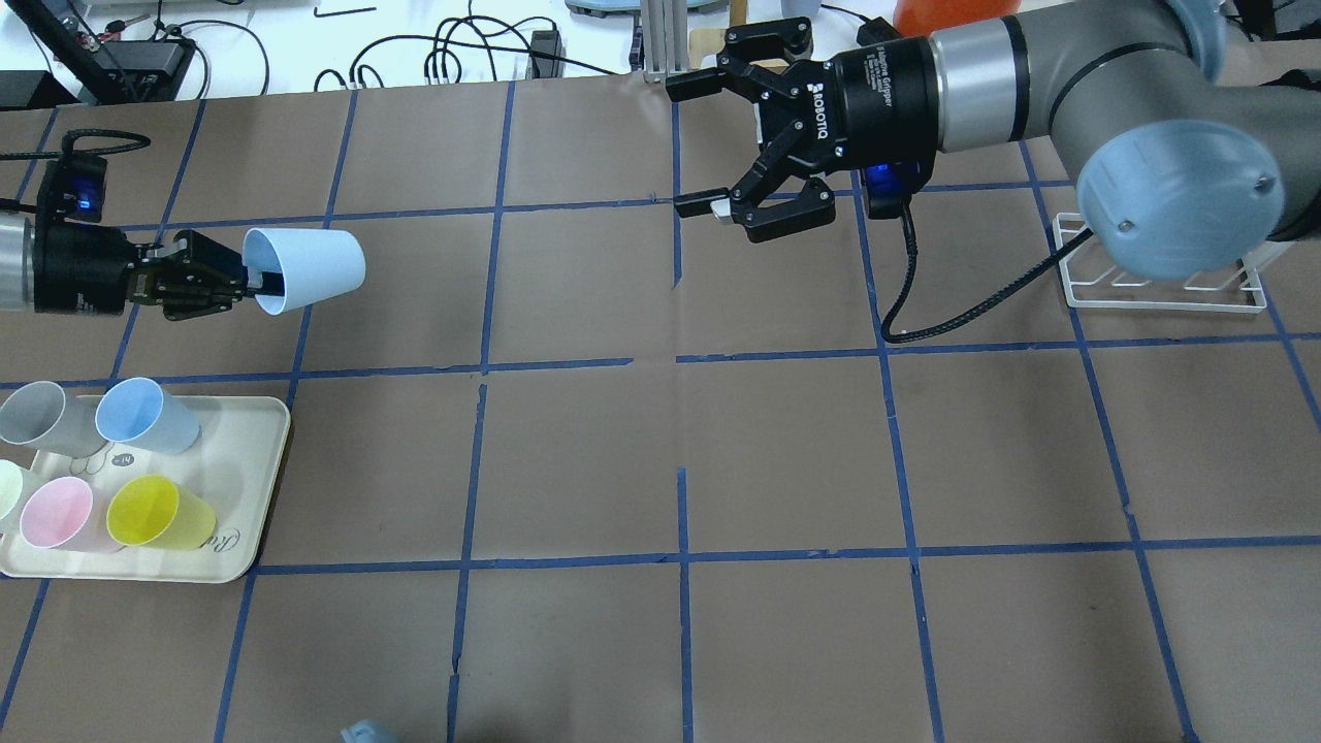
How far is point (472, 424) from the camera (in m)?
0.864
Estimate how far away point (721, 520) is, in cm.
79.8
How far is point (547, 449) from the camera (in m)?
0.843
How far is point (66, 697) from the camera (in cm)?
76.1
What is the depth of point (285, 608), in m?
0.784
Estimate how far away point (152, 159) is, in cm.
107.3
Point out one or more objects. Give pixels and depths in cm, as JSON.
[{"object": "pink plastic cup", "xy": [56, 511], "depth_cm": 79.0}, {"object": "yellow plastic cup", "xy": [152, 510], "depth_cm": 80.4}, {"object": "aluminium frame post", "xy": [665, 23], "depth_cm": 97.3}, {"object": "cream white plastic cup", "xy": [11, 477], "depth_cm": 80.1}, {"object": "grey plastic cup", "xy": [44, 417], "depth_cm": 84.1}, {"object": "cream plastic tray", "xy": [233, 460], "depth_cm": 86.1}]
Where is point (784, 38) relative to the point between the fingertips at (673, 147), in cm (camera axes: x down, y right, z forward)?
-6.8, 7.5, -1.7
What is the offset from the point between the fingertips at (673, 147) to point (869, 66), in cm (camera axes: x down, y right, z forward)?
-2.9, 11.8, -6.5
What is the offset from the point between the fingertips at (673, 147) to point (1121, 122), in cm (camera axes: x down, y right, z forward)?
3.3, 22.1, -14.5
